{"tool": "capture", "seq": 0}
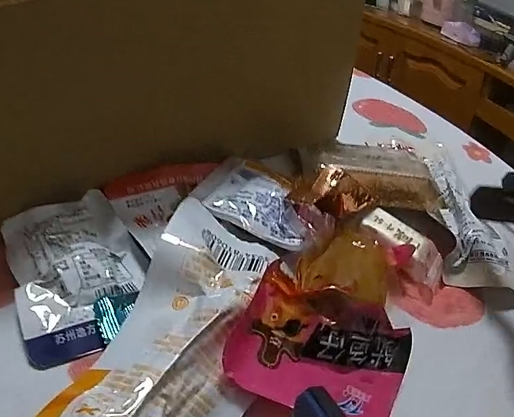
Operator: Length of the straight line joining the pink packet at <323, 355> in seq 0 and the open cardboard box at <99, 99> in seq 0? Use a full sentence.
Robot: Between the pink packet at <323, 355> in seq 0 and the open cardboard box at <99, 99> in seq 0, the distance is 14.9 cm.
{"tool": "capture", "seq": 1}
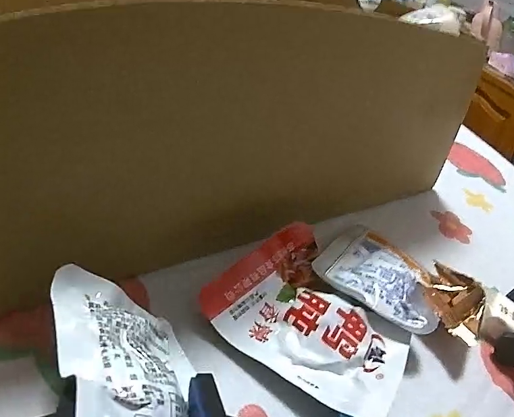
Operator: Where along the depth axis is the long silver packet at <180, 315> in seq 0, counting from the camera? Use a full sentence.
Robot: The long silver packet at <180, 315> in seq 0 lies at roughly 14.3 cm from the camera.
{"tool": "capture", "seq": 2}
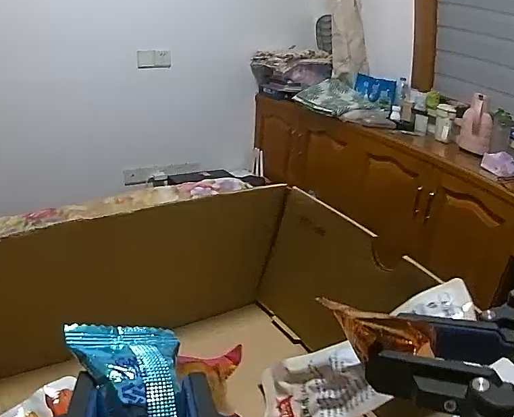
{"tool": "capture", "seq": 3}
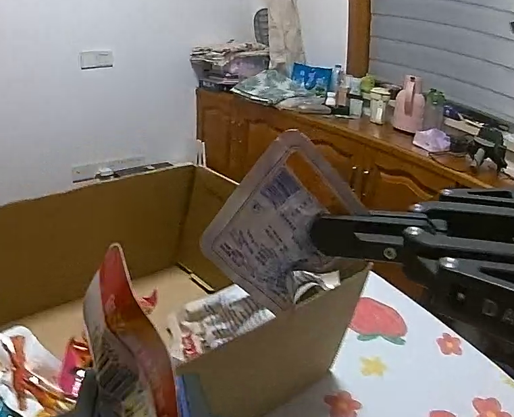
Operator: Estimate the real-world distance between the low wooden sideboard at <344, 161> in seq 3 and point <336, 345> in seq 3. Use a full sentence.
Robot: Measured point to point, the low wooden sideboard at <344, 161> in seq 3 and point <336, 345> in seq 3 are 136.7 cm apart.
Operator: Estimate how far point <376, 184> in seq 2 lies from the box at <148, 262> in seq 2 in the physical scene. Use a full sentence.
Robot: The actual distance between the box at <148, 262> in seq 2 and point <376, 184> in seq 2 is close to 147.3 cm.
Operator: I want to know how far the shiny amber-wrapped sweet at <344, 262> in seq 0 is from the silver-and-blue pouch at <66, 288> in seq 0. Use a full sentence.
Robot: From the shiny amber-wrapped sweet at <344, 262> in seq 0 to the silver-and-blue pouch at <66, 288> in seq 0 it is 11.4 cm.
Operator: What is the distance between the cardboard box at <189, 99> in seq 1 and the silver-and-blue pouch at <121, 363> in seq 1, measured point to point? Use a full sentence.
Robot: Taking depth into account, the cardboard box at <189, 99> in seq 1 and the silver-and-blue pouch at <121, 363> in seq 1 are 8.9 cm apart.
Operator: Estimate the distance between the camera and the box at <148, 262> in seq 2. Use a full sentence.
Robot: Relative to the camera, the box at <148, 262> in seq 2 sits at a depth of 32.1 cm.
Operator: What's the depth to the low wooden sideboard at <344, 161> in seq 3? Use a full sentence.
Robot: The low wooden sideboard at <344, 161> in seq 3 sits 164.0 cm from the camera.
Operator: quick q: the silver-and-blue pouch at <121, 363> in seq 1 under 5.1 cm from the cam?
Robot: no
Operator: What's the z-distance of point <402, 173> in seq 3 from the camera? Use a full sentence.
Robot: In camera coordinates, point <402, 173> in seq 3 has a depth of 143.8 cm.
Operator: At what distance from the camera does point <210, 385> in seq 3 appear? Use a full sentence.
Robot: The estimated depth of point <210, 385> in seq 3 from the camera is 22.2 cm.
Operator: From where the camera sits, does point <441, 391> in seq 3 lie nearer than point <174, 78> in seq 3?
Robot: yes
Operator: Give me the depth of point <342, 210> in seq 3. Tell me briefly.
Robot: The depth at point <342, 210> in seq 3 is 19.3 cm.
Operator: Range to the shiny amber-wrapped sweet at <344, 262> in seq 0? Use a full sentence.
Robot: The camera sees the shiny amber-wrapped sweet at <344, 262> in seq 0 at a depth of 16.5 cm.
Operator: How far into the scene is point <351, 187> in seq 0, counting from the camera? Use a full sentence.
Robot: From where the picture was taken, point <351, 187> in seq 0 is about 21.4 cm away.
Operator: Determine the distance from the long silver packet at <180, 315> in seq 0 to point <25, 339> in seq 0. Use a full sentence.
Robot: Going straight from the long silver packet at <180, 315> in seq 0 to point <25, 339> in seq 0 covers 6.4 cm.
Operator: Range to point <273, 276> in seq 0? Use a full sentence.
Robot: In camera coordinates, point <273, 276> in seq 0 has a depth of 15.6 cm.
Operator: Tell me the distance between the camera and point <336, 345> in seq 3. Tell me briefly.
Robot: The depth at point <336, 345> in seq 3 is 33.7 cm.
